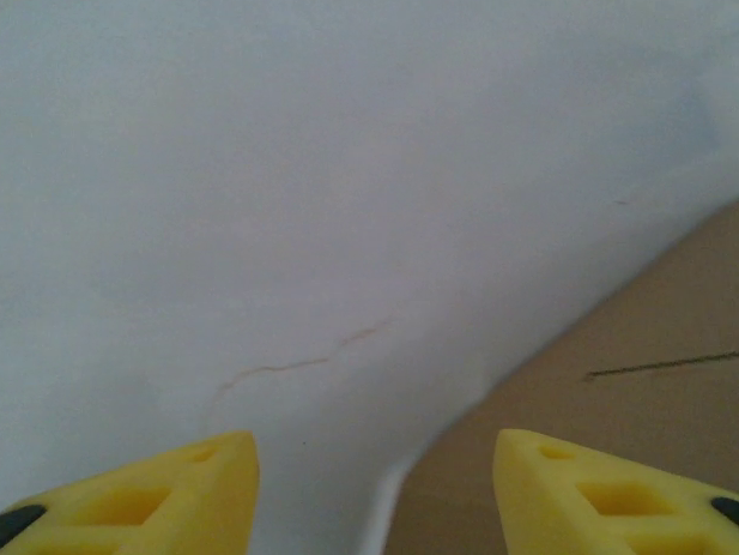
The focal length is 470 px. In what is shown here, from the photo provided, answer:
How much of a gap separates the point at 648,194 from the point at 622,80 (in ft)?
0.28

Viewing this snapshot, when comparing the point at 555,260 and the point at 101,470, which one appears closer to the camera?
the point at 101,470

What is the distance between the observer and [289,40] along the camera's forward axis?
20.1cm

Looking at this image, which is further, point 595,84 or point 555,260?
point 595,84

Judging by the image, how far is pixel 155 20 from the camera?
0.573 ft

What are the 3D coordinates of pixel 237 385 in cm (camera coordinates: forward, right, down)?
(15.9, -4.5, 3.6)

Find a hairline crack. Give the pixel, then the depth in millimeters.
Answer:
(278, 368), 167 millimeters

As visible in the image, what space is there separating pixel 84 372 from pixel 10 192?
0.06 meters

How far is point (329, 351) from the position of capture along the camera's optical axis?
17.7cm

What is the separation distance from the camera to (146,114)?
0.17 m

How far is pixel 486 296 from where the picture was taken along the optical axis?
0.723ft

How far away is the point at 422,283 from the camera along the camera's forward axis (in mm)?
205

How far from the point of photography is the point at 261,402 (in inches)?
6.35

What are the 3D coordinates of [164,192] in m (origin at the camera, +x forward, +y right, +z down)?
(0.162, -0.071, -0.029)

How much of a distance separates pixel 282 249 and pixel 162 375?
6.0cm

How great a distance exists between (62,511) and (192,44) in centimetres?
17.0

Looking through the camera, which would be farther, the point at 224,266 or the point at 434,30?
the point at 434,30

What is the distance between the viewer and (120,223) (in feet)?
0.50
